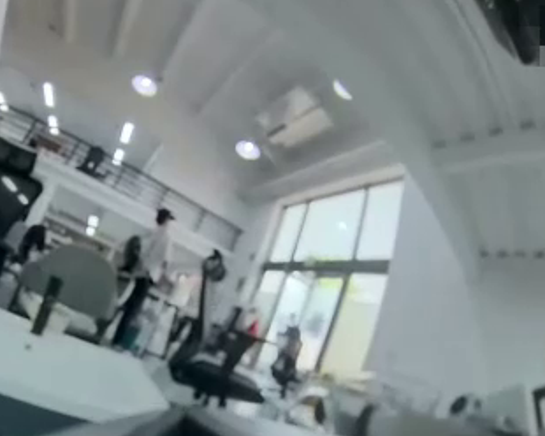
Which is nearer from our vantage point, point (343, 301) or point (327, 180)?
point (343, 301)

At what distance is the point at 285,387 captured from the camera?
10.750 ft

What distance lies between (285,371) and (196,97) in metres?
6.373

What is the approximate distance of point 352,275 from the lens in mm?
4826

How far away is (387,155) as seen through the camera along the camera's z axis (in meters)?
5.225

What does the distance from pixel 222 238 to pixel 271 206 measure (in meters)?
1.549

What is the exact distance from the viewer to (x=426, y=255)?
372.5 cm

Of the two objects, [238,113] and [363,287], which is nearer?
[363,287]

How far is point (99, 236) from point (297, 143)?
17.196 feet

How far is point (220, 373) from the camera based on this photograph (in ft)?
3.801

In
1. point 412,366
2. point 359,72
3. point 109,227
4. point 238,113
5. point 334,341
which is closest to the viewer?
point 359,72

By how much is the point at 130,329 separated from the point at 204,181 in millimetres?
5343

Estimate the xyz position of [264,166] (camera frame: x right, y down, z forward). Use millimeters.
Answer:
(-196, -1463, 7747)

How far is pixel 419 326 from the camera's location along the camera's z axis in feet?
10.687

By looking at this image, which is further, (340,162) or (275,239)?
(275,239)

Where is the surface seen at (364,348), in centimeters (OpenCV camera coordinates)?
(150.4, 189.8, 385.3)

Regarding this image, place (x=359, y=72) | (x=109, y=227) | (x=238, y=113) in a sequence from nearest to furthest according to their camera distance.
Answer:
(x=359, y=72) < (x=109, y=227) < (x=238, y=113)

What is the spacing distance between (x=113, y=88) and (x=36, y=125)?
2.073 m

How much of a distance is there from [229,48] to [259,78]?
2.832 feet

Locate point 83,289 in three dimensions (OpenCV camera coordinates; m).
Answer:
(-0.725, 0.260, 0.823)

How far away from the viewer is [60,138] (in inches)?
193.07

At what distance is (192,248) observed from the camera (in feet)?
21.336

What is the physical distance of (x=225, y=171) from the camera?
7466mm
